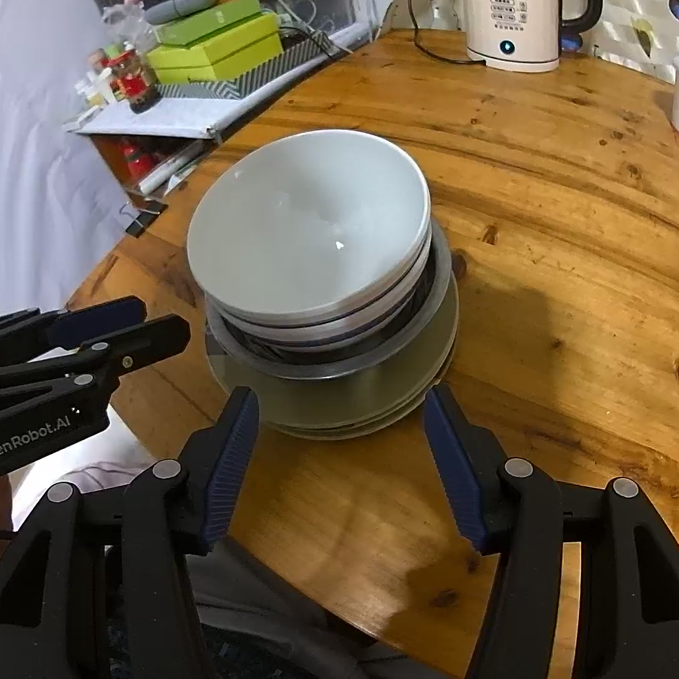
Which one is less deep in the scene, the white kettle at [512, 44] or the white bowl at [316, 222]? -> white bowl
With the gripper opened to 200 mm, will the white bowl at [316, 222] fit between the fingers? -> Yes.
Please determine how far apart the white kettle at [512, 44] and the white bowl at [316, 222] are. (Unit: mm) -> 424
